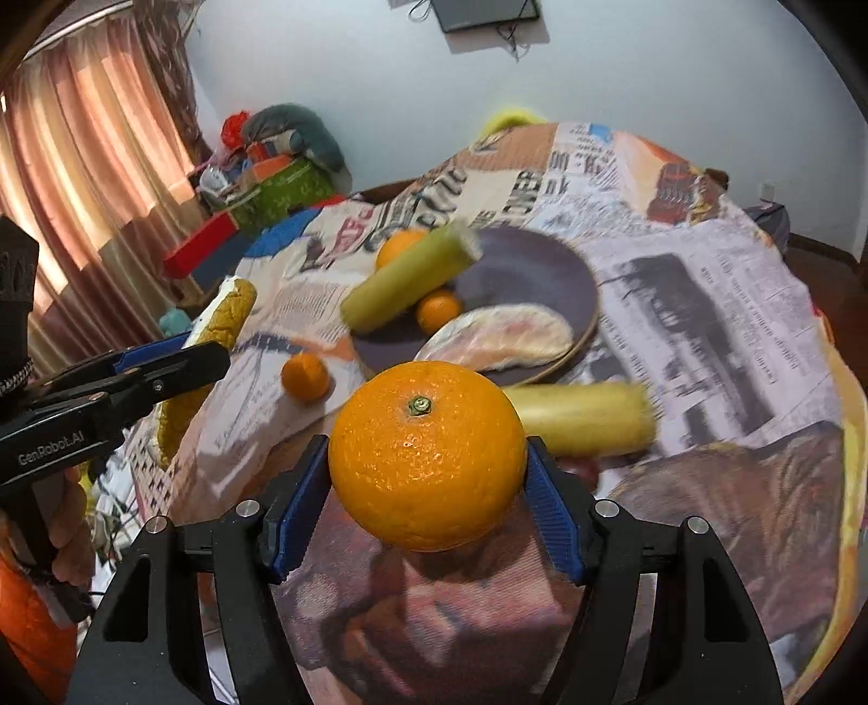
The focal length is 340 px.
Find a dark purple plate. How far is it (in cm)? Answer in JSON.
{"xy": [522, 265], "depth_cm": 26.7}
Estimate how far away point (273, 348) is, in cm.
28.4
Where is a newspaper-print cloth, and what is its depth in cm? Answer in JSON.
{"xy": [670, 245], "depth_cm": 24.2}
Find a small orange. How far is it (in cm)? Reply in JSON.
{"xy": [426, 446], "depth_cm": 8.6}
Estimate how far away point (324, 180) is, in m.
1.535
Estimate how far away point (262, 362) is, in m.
0.274
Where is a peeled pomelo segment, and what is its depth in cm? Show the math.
Pixel: (502, 336)
Opposite edges: (426, 343), (572, 330)
Size in pixels = sqrt((572 - 426)^2 + (343 - 330)^2) = 147 px
Actual size ≈ 9.3 cm
Distance = focal length * actual size / size in pixels = 340 * 9.3 / 147 = 21.5 cm
